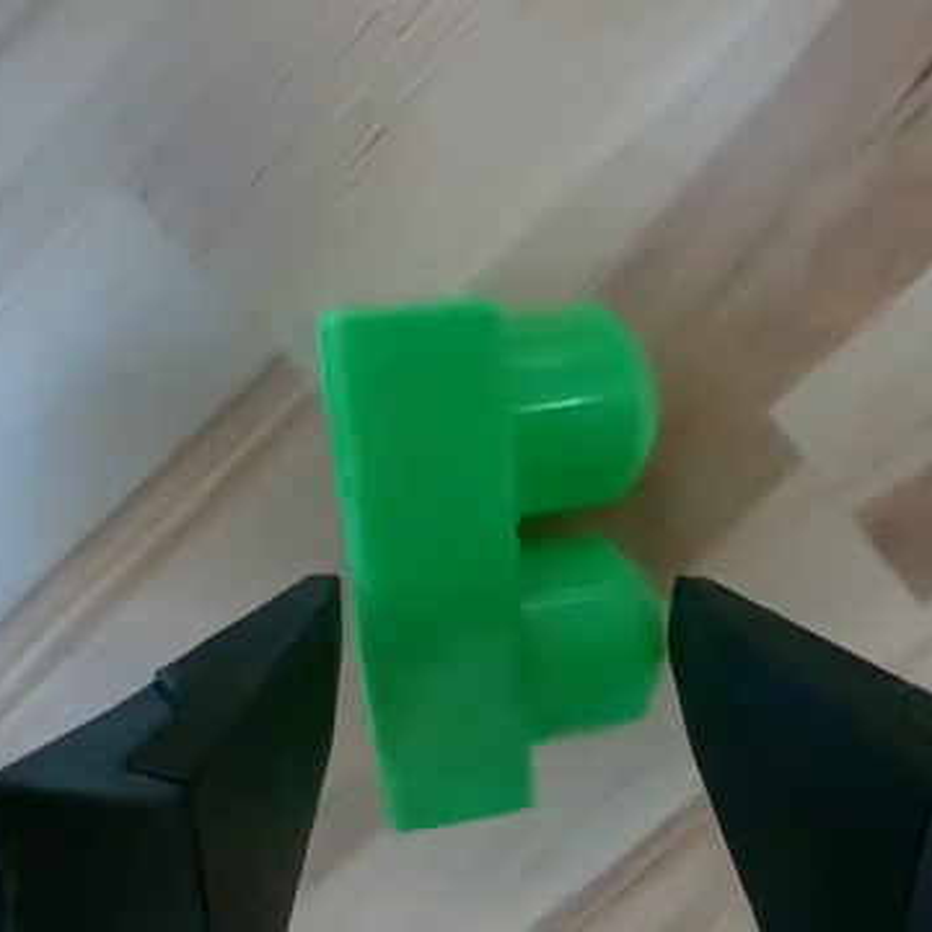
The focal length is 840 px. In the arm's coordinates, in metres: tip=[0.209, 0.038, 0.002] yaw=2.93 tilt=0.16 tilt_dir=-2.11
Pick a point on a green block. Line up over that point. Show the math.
Green block: pixel (477, 560)
Spot straight below the gripper: (521, 620)
Offset right in the picture ~ -0.006 m
Offset up in the picture ~ 0.011 m
Picture right, in the arm's axes = (cos(yaw), sin(yaw)) = (cos(2.93), sin(2.93)) = (-0.978, 0.210)
Picture up, in the arm's axes = (-sin(yaw), cos(yaw)) = (-0.210, -0.978)
Move = offset right * picture right + offset up * picture up = -0.006 * (-0.978, 0.210) + 0.011 * (-0.210, -0.978) = (0.004, -0.012) m
New position = tip + move = (0.209, 0.038) + (0.004, -0.012) = (0.213, 0.026) m
Distance to move = sqrt(0.004**2 + (-0.012)**2) = 0.013 m
Lined up already (within 0.02 m)? 0.013 < 0.02, so yes
